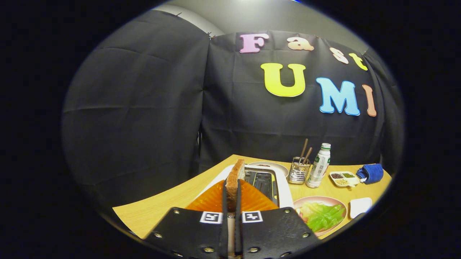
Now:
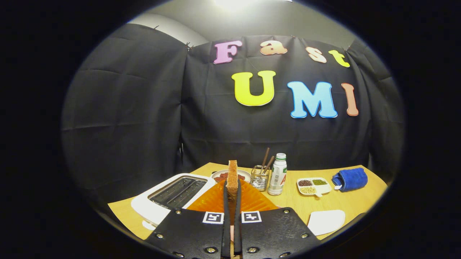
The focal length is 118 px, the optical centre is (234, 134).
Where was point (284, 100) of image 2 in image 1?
[313, 94]
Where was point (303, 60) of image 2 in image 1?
[328, 59]
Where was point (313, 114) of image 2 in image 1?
[340, 110]
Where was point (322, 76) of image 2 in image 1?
[346, 76]
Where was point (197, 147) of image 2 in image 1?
[219, 137]
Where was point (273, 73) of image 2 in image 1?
[303, 67]
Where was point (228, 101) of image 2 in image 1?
[258, 89]
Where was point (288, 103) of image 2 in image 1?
[317, 97]
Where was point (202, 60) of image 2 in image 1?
[227, 48]
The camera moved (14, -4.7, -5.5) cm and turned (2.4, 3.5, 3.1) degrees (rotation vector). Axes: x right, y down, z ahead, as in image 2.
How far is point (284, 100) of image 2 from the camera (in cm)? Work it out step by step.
Match in image 1: (313, 94)
Lens distortion: too large to triangulate
Depth by eye ≈ 69.5 cm
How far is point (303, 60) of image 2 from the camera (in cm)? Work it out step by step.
Match in image 1: (328, 59)
Lens distortion: too large to triangulate
Depth by eye ≈ 61.9 cm
